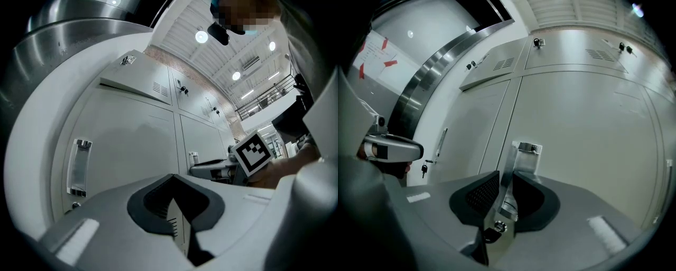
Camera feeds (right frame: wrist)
**Question:** What's the camera depth reading for the spot at pixel 443,140? Use centimeters. Just the number.
**Answer:** 23.7

**Question:** Depth ordering question: the spot at pixel 555,81 in front of the spot at pixel 490,61 relative to the camera?
**Answer:** yes

**Question:** For the log: distance between the spot at pixel 453,146 and the spot at pixel 490,61? Use centimeters. Just the number.
**Answer:** 36.7

**Question:** Who's closer to the camera, the spot at pixel 534,73 or the spot at pixel 453,146?
**Answer:** spot at pixel 534,73

